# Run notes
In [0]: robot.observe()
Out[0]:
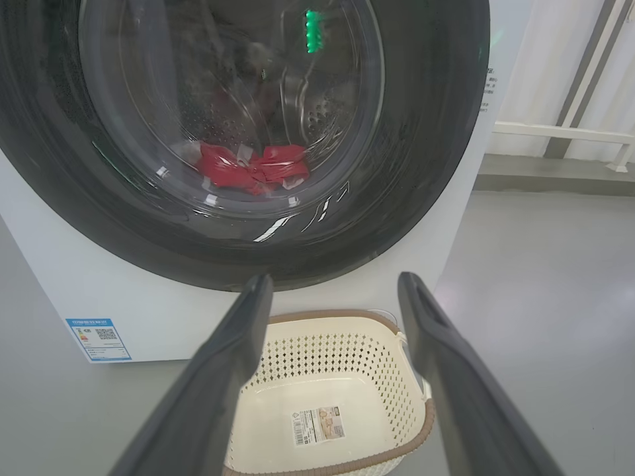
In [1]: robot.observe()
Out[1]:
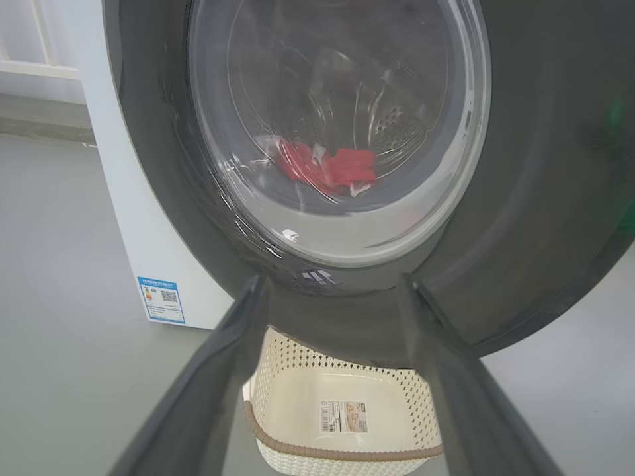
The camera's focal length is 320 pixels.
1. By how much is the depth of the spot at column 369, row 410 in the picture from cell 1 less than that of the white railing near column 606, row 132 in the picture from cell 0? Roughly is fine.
81cm
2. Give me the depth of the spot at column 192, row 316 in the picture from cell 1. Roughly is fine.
61cm
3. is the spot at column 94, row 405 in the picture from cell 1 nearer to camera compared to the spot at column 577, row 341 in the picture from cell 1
yes
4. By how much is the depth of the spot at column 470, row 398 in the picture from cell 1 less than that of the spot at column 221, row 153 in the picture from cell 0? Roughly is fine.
42cm
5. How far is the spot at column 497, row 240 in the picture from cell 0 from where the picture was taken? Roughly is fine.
101cm
